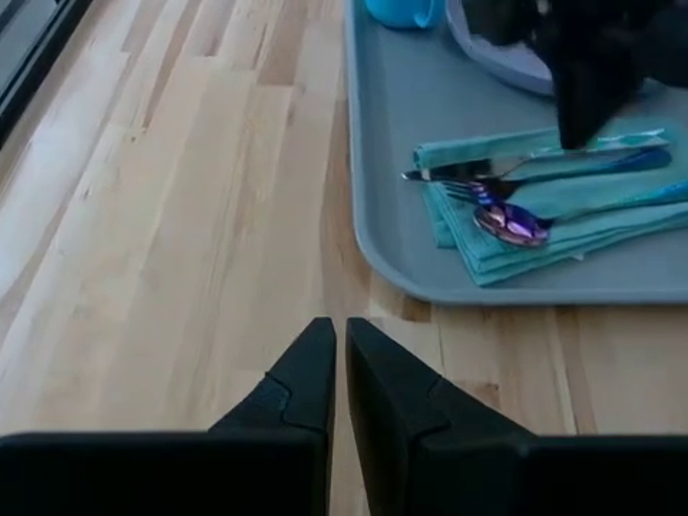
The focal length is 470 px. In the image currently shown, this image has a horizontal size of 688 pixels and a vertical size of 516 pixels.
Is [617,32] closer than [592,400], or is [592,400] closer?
[617,32]

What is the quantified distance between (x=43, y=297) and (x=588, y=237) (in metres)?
0.42

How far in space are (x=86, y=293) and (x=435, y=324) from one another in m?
0.26

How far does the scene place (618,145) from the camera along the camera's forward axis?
1.350 feet

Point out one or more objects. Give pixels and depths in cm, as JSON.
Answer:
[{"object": "napkin", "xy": [572, 201], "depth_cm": 38.3}]

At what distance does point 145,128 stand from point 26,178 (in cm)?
11.8

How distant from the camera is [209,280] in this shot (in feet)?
1.15

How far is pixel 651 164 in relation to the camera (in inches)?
16.01

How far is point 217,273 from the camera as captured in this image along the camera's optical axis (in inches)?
13.95

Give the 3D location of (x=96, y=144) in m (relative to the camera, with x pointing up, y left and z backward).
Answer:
(0.109, 0.237, -0.425)

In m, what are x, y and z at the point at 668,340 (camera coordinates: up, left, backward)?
(-0.056, -0.219, -0.332)

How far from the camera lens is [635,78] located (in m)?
0.29

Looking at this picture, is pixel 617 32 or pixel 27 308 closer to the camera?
pixel 617 32

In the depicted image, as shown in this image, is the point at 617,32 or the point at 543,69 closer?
the point at 617,32

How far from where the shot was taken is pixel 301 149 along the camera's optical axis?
1.388ft

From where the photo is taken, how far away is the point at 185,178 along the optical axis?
0.40m

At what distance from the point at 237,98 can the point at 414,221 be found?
225mm

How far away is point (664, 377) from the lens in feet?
1.04
